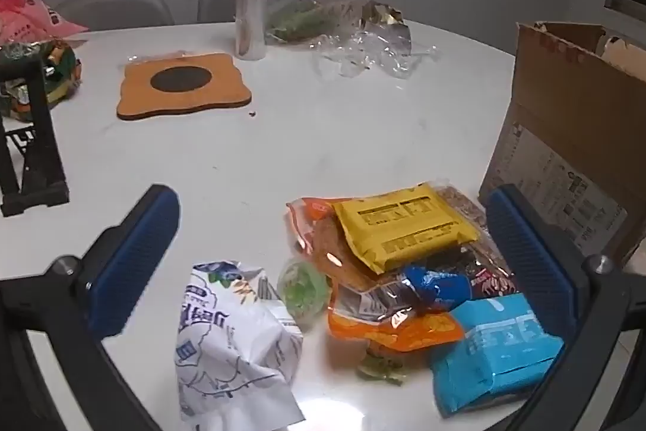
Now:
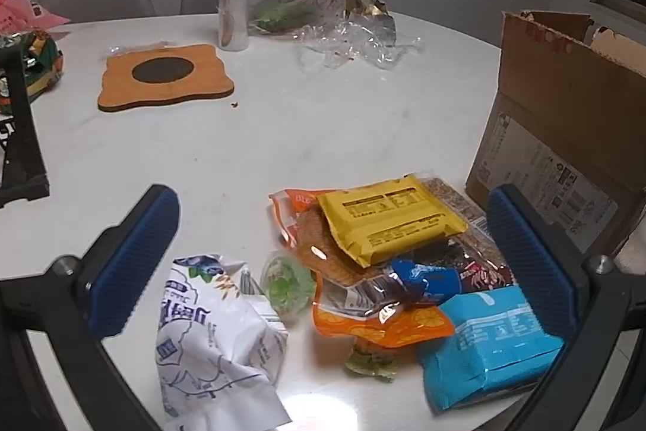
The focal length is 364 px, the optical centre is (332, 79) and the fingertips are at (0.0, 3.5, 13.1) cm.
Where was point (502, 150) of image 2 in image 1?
[515, 158]
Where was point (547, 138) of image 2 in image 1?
[559, 146]
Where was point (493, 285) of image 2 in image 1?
[503, 292]
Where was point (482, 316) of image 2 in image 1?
[491, 322]
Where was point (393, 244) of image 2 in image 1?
[407, 251]
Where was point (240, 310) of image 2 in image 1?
[257, 314]
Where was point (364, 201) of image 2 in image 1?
[379, 210]
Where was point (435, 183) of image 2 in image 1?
[449, 191]
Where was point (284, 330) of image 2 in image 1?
[299, 334]
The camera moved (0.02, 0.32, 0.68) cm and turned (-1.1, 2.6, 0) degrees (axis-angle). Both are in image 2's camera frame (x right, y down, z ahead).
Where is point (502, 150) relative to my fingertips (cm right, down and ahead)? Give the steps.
Match in image 1: (515, 158)
Lens distortion: too large to triangulate
Depth ≈ 27.6 cm
Right of the camera ≈ 14.2 cm
Down from the camera ≈ 5.9 cm
From the fingertips = (right, down, depth) - fingertips = (14.2, 5.9, 27.6) - (0.0, 3.5, 13.1) = (14.2, 2.4, 14.5) cm
Would the fingertips close on that exact spot? no
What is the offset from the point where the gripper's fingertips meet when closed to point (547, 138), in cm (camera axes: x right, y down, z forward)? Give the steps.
Match in image 1: (559, 146)
Lens distortion: too large to triangulate
Depth ≈ 23.6 cm
Right of the camera ≈ 16.0 cm
Down from the camera ≈ 4.4 cm
From the fingertips = (right, down, depth) - fingertips = (16.0, 4.4, 23.6) - (0.0, 3.5, 13.1) = (16.0, 0.9, 10.5) cm
Would the fingertips close on that exact spot? no
